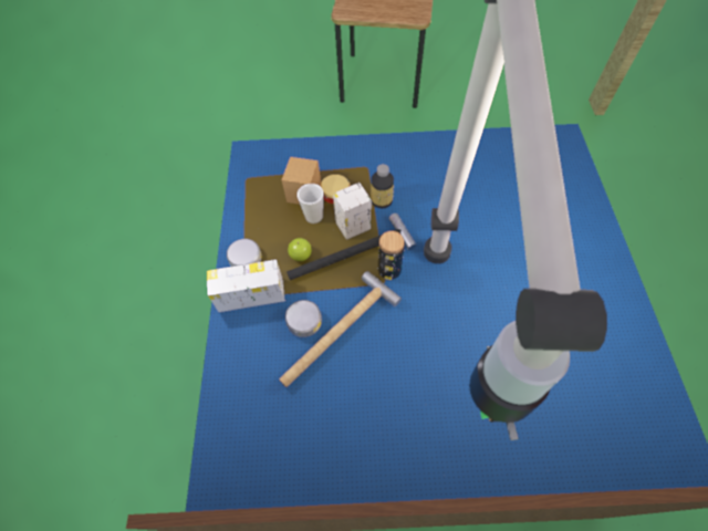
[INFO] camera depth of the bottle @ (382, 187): 1.23 m
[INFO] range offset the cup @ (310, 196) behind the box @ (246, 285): 0.18 m
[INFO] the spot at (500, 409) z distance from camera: 0.52 m
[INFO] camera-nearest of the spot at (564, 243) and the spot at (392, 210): the spot at (564, 243)
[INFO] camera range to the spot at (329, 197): 1.30 m
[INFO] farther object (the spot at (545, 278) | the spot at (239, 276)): the spot at (239, 276)
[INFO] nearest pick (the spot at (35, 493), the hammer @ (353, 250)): the hammer @ (353, 250)
